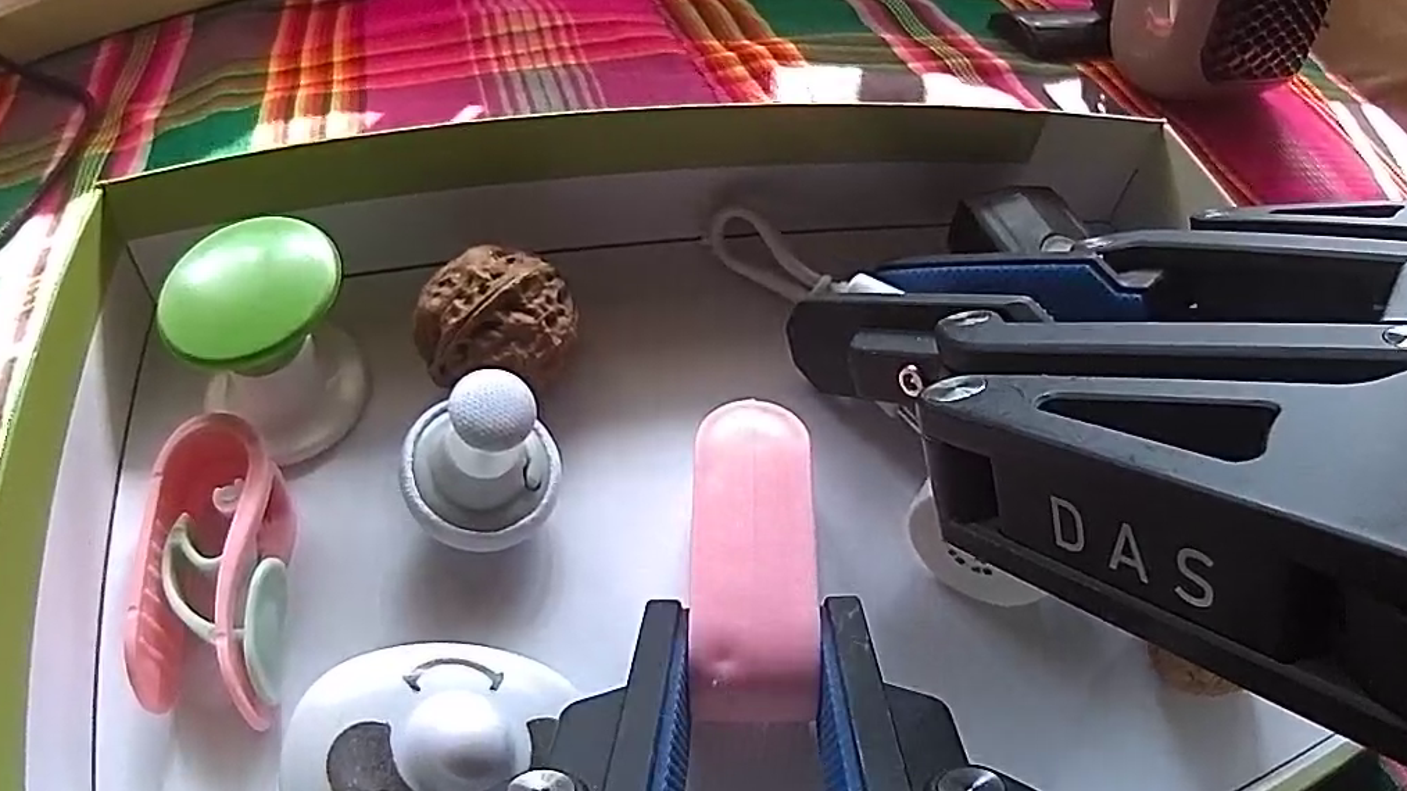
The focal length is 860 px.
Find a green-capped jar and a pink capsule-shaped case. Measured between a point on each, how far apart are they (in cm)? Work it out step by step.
Green-capped jar: at (250, 299), depth ~ 11.9 cm
Pink capsule-shaped case: at (752, 541), depth ~ 11.6 cm
Gap in the image plane ~ 8.7 cm
Depth gap = 11.9 - 11.6 = 0.3 cm
Distance = sqrt(gap in the image plane**2 + depth gap**2) = sqrt(8.7**2 + 0.3**2) = 8.7 cm
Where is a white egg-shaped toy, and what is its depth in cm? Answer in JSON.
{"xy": [416, 743], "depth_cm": 9.2}
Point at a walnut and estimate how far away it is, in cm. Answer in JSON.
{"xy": [496, 312], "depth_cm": 13.4}
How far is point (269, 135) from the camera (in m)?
0.19
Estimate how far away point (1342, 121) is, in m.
0.31
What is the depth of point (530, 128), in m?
0.15
